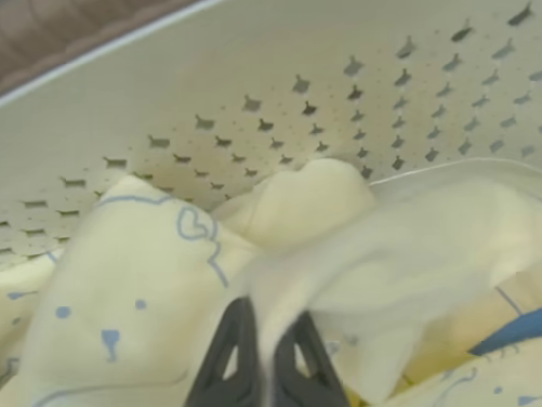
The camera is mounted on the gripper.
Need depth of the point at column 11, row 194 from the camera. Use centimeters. 12.4 cm.
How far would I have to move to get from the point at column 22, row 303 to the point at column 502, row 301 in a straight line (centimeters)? 16.3 cm.
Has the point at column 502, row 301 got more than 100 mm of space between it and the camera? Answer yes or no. Yes.
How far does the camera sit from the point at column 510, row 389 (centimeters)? 16.9 cm.
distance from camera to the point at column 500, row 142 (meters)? 0.164 m.
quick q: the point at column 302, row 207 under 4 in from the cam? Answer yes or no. No.
